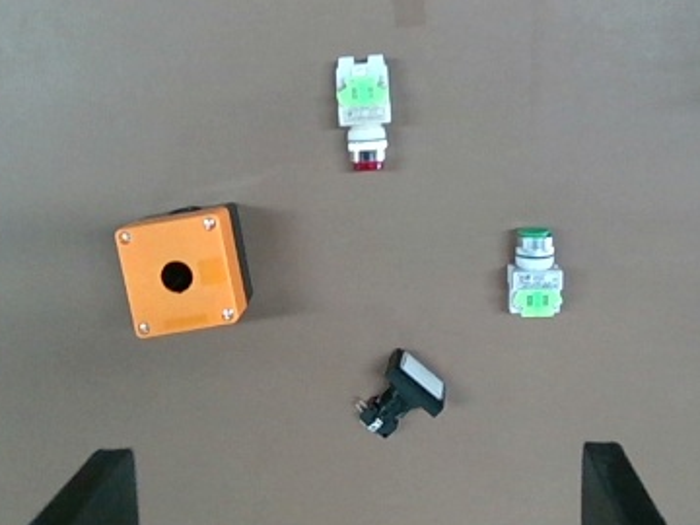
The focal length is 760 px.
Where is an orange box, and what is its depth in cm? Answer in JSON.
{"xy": [183, 257], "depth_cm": 51.1}
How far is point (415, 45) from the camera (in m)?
0.56
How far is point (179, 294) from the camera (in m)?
0.51
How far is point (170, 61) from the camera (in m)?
0.56
